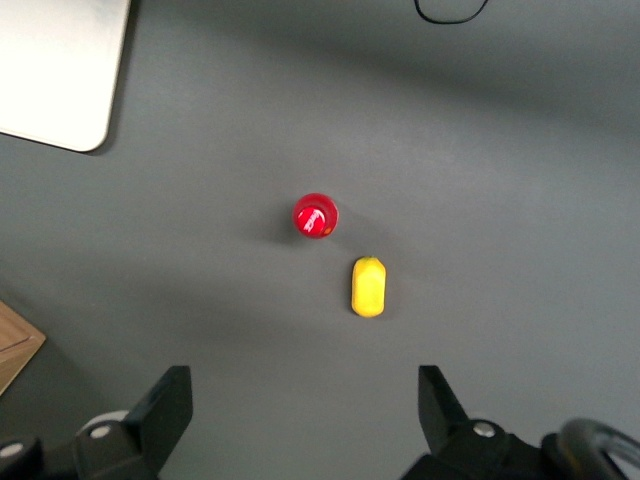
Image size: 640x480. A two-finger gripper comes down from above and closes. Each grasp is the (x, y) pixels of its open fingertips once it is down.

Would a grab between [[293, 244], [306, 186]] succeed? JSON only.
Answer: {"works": true}

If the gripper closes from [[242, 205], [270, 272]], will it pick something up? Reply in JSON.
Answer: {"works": false, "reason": "misses"}

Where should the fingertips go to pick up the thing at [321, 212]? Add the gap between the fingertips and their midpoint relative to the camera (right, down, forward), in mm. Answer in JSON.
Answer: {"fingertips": [[307, 193], [326, 239]], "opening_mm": 50, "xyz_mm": [-8, -23, 384]}

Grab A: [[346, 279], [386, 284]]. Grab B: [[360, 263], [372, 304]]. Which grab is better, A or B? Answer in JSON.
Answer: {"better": "A", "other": "too_narrow"}

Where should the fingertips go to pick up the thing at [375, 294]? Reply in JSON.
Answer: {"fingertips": [[344, 284], [388, 284]]}

